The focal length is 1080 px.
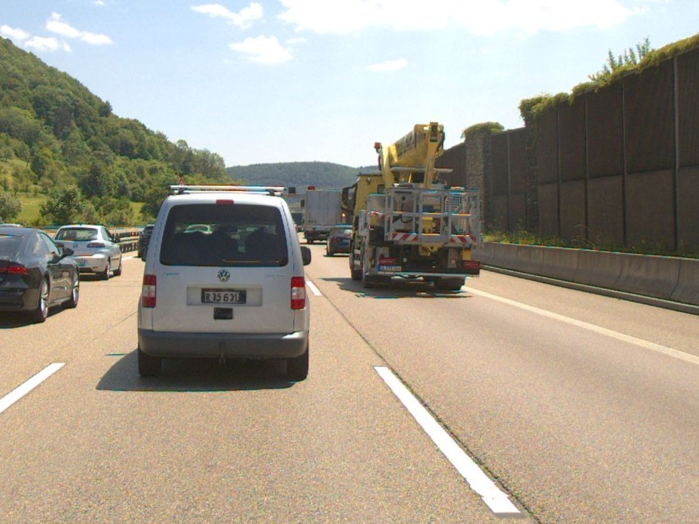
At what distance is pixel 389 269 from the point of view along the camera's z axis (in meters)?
24.3

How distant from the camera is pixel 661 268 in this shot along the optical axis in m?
23.4

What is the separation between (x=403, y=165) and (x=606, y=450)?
900 inches

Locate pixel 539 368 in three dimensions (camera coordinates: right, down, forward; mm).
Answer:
(2076, 1116, 12095)

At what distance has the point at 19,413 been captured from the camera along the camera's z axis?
8740 mm

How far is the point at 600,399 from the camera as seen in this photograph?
997cm

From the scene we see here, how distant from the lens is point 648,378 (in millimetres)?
11503

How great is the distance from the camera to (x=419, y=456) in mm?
7480

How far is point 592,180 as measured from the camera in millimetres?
34811

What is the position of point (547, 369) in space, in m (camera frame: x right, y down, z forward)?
(2.16, 1.12, 12.10)

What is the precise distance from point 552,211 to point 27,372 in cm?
3066

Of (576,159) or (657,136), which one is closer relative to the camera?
(657,136)

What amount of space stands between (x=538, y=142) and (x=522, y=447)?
34613 mm

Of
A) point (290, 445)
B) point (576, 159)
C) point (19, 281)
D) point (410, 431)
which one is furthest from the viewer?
point (576, 159)

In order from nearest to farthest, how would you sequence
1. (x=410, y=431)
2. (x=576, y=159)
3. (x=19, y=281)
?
(x=410, y=431), (x=19, y=281), (x=576, y=159)

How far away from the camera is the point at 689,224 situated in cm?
2695

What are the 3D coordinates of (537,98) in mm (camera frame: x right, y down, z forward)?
(7181, -5981, 41838)

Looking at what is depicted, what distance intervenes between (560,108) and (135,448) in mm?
32654

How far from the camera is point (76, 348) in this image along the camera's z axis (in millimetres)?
13320

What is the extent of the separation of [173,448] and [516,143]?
44539 millimetres

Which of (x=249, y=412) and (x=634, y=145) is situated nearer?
(x=249, y=412)

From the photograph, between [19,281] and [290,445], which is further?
[19,281]

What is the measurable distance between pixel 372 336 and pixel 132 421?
7.06 metres
